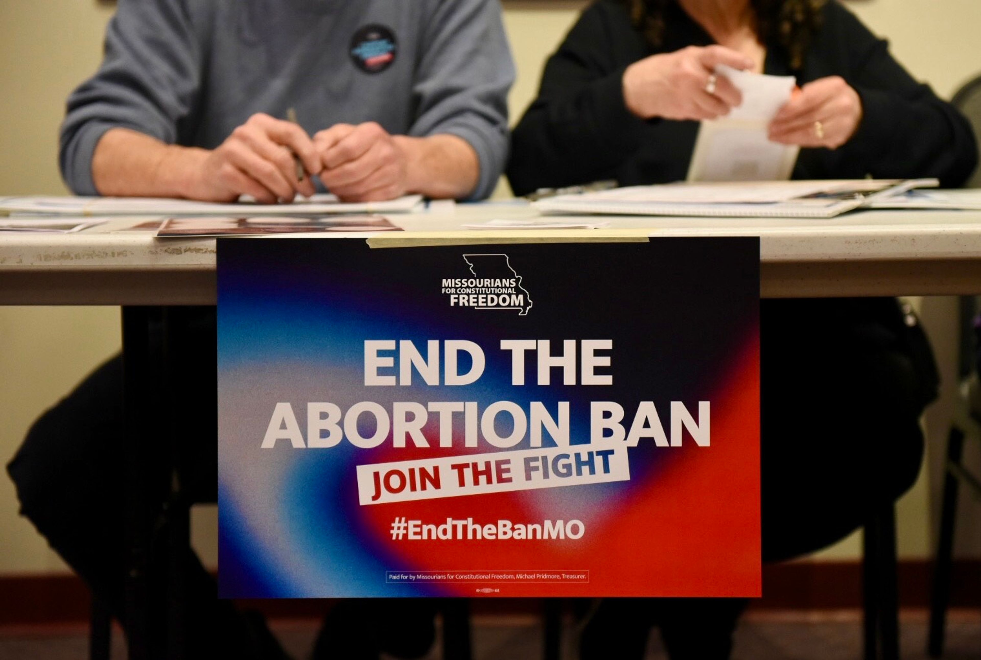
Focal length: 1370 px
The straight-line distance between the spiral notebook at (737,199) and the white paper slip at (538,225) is 19.3 cm.
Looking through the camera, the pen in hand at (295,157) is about 127.6 cm away.
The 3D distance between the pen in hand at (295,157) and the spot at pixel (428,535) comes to 45.2 cm.
